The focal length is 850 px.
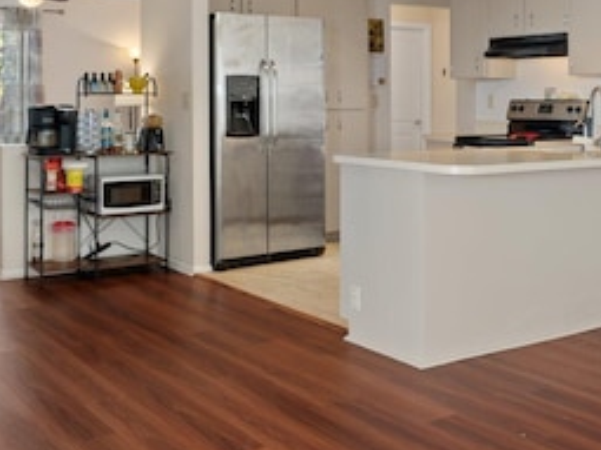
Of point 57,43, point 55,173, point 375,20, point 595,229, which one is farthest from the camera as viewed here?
point 57,43

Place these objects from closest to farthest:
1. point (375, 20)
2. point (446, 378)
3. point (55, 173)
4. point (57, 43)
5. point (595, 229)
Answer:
point (446, 378), point (595, 229), point (55, 173), point (375, 20), point (57, 43)

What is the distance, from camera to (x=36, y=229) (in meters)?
6.43

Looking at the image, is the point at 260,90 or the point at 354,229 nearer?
the point at 354,229

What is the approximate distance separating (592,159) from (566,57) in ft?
6.57

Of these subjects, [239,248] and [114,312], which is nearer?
[114,312]

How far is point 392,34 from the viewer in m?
8.39

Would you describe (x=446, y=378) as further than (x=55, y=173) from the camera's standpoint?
No

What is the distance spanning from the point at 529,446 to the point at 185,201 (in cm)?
378

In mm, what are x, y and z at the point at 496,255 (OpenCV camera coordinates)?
(975, 148, 4184)

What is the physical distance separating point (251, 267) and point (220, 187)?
25.8 inches

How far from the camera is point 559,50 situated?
614cm

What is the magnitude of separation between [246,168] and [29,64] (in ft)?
16.7

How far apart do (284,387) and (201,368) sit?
1.61 ft

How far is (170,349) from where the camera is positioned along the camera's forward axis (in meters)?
4.41

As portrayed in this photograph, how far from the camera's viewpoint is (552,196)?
14.3 ft

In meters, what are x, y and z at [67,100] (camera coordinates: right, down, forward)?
(-2.96, -1.61, 10.89)

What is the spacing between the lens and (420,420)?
11.1ft

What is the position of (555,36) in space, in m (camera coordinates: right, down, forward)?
(1.92, -1.41, 6.14)

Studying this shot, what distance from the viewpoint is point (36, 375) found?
13.3 feet

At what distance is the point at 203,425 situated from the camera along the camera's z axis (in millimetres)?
3382

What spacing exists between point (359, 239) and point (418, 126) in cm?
469

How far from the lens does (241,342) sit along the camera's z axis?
178 inches
